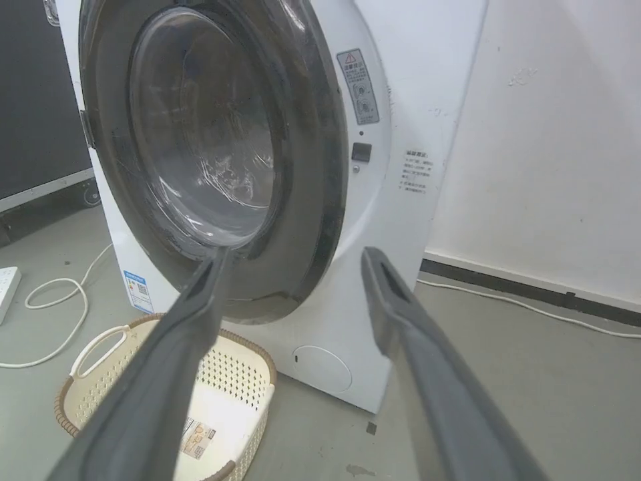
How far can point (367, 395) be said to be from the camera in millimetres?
582

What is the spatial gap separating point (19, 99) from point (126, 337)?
0.910 metres

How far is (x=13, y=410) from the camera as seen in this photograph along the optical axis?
1.781ft

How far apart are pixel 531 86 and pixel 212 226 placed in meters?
0.755

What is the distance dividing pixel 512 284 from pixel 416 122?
2.541 ft

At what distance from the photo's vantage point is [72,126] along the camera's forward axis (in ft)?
3.520

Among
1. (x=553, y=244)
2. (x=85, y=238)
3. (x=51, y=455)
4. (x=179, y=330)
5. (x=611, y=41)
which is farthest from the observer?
(x=85, y=238)

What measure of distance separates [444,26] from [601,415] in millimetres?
779

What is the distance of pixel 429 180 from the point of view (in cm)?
37.8

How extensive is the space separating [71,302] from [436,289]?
3.304 ft

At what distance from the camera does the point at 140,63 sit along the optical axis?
0.431m

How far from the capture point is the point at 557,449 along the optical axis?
60.2 cm

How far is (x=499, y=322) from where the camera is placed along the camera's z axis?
87.6 centimetres

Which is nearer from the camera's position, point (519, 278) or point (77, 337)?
point (77, 337)

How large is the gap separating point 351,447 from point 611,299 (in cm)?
77.6

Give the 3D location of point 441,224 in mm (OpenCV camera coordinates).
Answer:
(339, -46, 965)

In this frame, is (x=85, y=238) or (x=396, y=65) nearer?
(x=396, y=65)

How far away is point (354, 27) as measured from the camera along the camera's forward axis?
0.349 meters

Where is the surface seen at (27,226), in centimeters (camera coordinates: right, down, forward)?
(-112.1, -5.2, 112.1)

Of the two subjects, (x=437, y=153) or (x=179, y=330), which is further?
(x=437, y=153)

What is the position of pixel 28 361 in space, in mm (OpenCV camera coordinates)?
(-637, 267, 635)

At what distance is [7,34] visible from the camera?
81.2cm

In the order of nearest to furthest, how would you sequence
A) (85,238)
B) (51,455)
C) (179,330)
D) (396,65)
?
(179,330) → (396,65) → (51,455) → (85,238)
